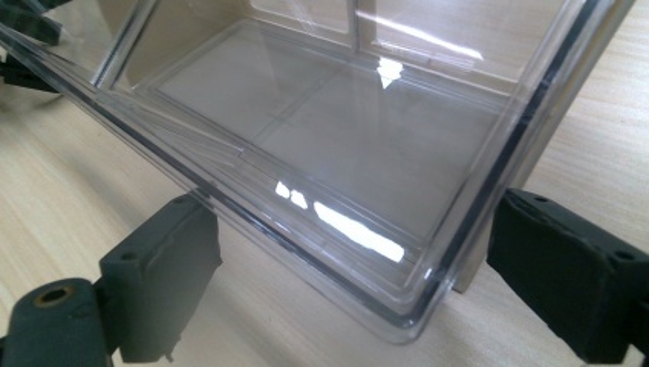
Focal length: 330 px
Please compare the surface at 46,106 and the surface at 213,286 and say which is nearer to the camera.
Answer: the surface at 213,286
camera to the surface at 238,282 distance pls
Answer: about 15.6 centimetres
How far is the surface at 248,146 from me, looking through this camera?
Answer: about 20.6 centimetres
At what distance from the camera does the surface at 357,217 appear?
Answer: about 16.6 centimetres
So how far is the surface at 248,146 from the surface at 238,282?
Answer: about 8.6 centimetres
The surface at 277,38 vs the surface at 363,92: is the first one farther from the camera? Write 1 for yes and 0 for no.
Answer: 1
how far between the surface at 357,217 and the surface at 277,38
Answer: about 18.3 centimetres
